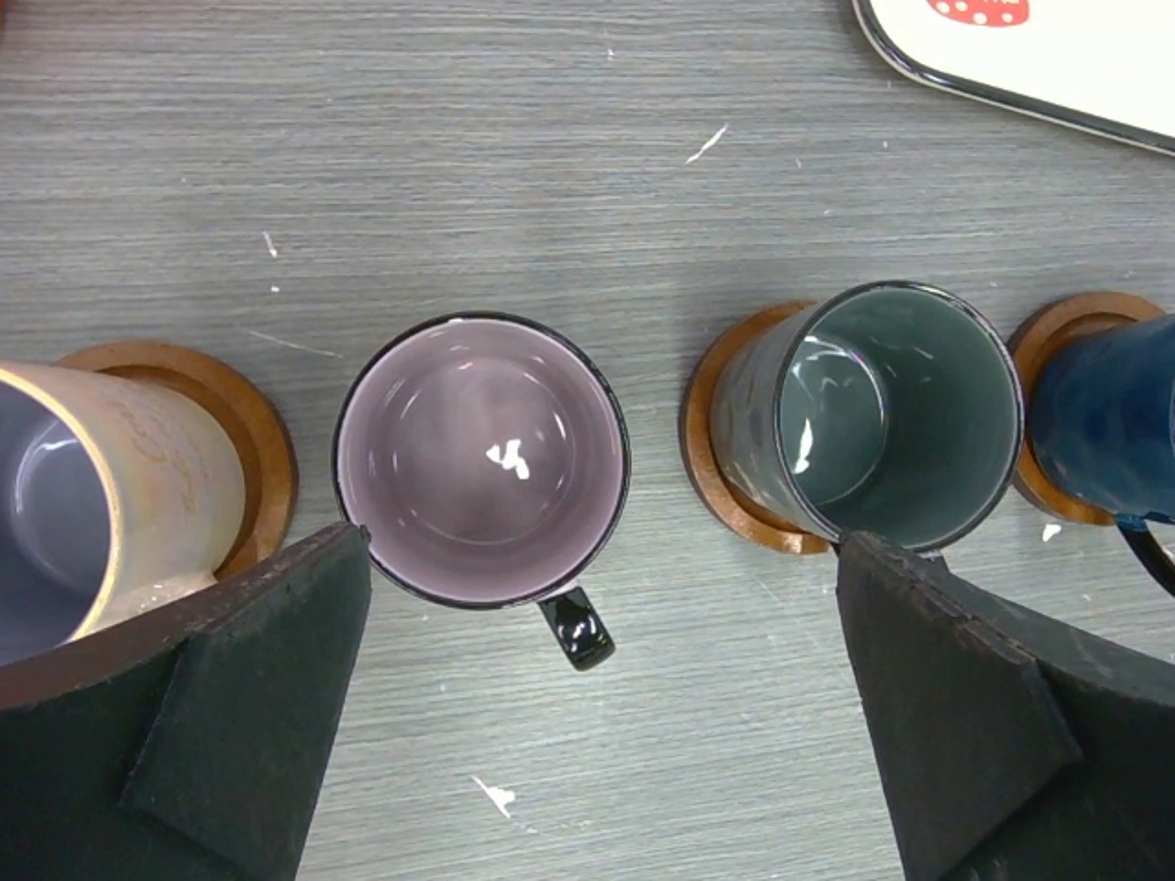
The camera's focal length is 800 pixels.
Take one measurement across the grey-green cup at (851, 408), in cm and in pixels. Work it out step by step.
Actual size ≈ 10.8 cm
Edge pixels: (717, 392), (1021, 430)
Size in the image = √((1021 - 717)² + (430 - 392)²) = 306 px
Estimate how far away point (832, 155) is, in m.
0.352
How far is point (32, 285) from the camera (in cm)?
29.9
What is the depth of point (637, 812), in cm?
34.2
